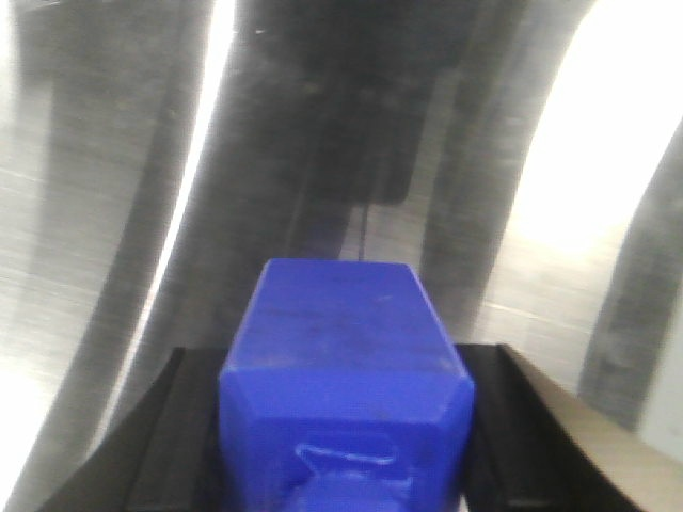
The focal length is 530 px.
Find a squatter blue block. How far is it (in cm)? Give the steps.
Position in the image: (347, 386)
Opposite edges: (220, 385), (473, 385)
Apparent size = 473 - 220 = 253 px
Real size ≈ 4.0 cm
Distance from the camera = focal length * real size / apparent size = 530 * 4.0 / 253 = 8.4 cm
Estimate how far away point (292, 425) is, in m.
0.077
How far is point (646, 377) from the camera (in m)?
0.233
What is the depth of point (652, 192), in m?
0.231
